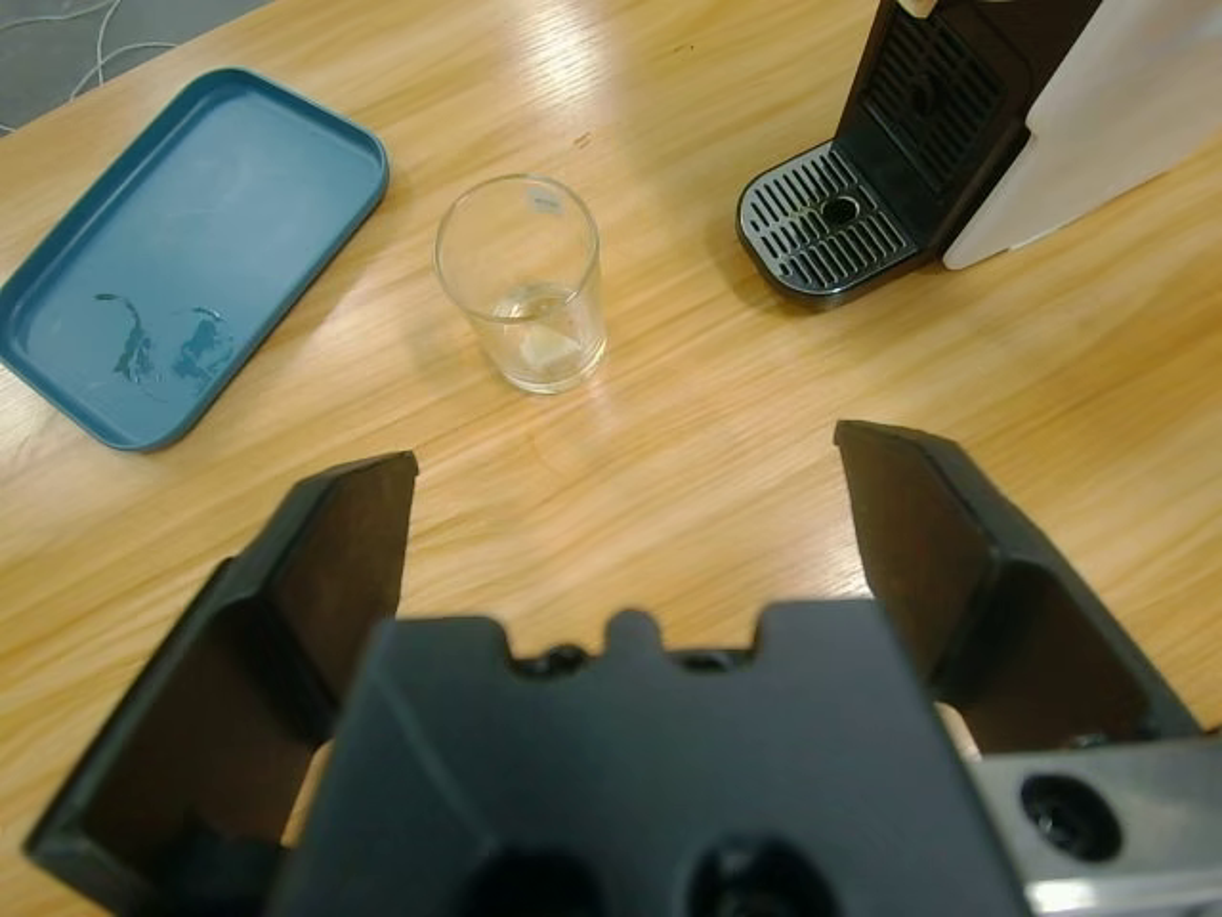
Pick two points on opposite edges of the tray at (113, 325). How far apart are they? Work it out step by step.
Physical span: about 24.3 cm
Opposite edges: (56, 407), (310, 102)
Span in pixels = sqrt((310 - 56)^2 + (407 - 102)^2) = 397 px
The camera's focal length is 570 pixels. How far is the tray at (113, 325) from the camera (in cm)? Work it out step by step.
Distance = focal length * physical span / span in pixels = 570 * 24.3 / 397 = 34.9 cm
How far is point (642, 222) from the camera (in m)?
0.340
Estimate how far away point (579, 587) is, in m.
0.293
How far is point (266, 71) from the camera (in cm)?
38.0
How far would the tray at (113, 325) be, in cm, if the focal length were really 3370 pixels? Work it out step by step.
Distance = focal length * physical span / span in pixels = 3370 * 24.3 / 397 = 206.3 cm
